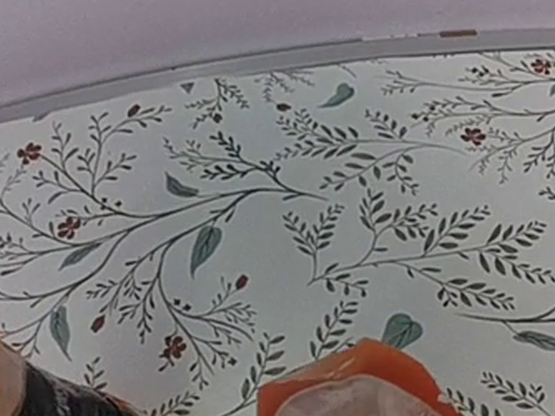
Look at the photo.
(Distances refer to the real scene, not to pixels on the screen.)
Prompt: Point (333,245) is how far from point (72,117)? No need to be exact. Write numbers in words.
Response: Twenty-one centimetres

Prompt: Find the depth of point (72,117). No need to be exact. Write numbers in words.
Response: Thirty-nine centimetres

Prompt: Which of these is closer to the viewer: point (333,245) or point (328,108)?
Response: Point (333,245)

